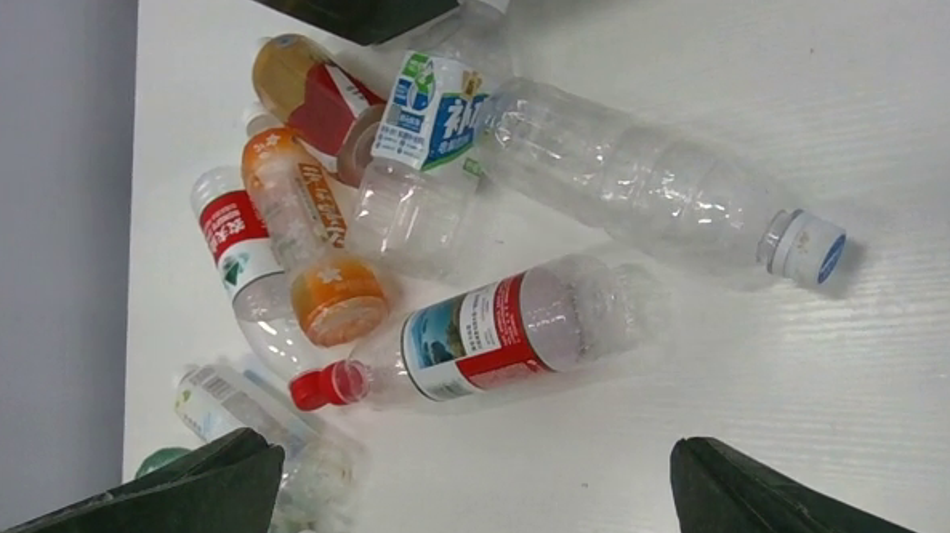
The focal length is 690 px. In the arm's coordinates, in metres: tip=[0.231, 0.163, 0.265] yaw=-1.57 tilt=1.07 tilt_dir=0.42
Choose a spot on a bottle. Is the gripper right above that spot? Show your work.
Bottle: at (646, 184)
Spot straight below the gripper: (777, 417)
Gap right in the picture ≈ -0.061 m
Gap up in the picture ≈ 0.127 m
Picture right, in the arm's axes = (cos(yaw), sin(yaw)) = (cos(-1.57), sin(-1.57)) = (0.001, -1.000)
Picture up, in the arm's axes = (-sin(yaw), cos(yaw)) = (1.000, 0.001)
Move = gap right · picture right + gap up · picture up = -0.061 · (0.001, -1.000) + 0.127 · (1.000, 0.001) = (0.127, 0.061) m
Target = tip + move = (0.231, 0.163) + (0.127, 0.061) = (0.358, 0.224) m
Distance to move = √(0.127² + 0.061²) = 0.141 m
Lined up (within 0.02 m)? 0.141 ≥ 0.02, so no
